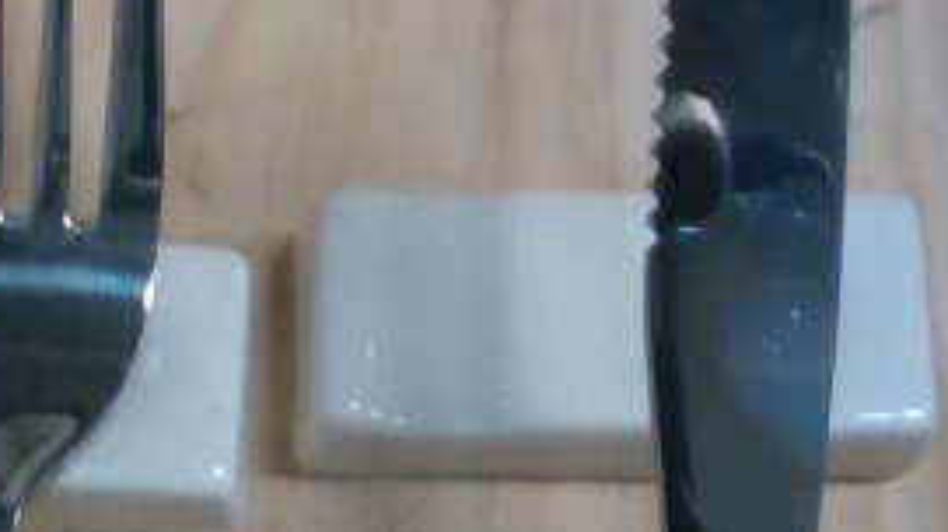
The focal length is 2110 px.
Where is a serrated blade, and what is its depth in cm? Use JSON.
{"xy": [743, 267], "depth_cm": 17.2}
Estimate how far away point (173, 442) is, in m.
0.239
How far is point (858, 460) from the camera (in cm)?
25.5
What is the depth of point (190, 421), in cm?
24.0
